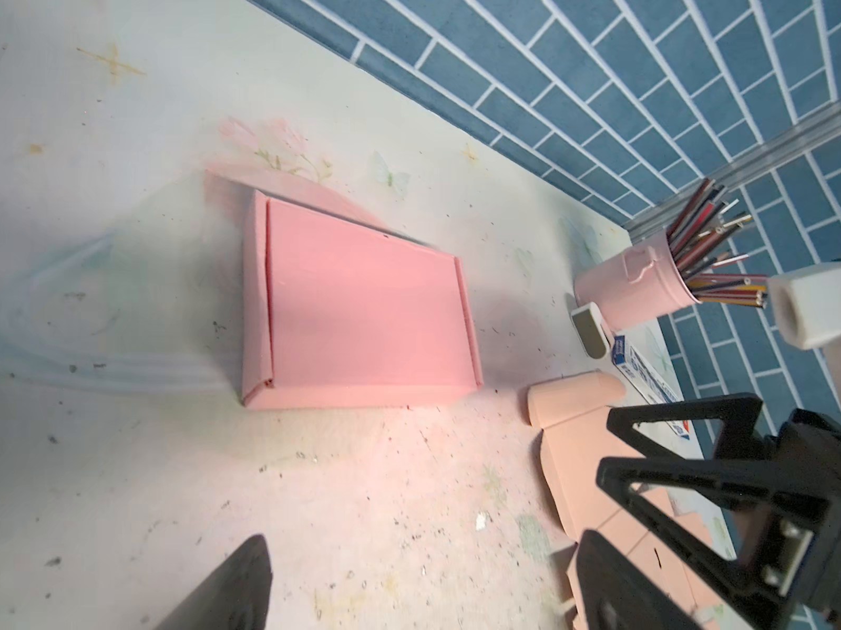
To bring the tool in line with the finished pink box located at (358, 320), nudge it left.
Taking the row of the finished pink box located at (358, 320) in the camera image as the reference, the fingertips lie below it.
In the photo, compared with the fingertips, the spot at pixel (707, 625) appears lower.
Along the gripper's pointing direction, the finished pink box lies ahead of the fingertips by 5 in.
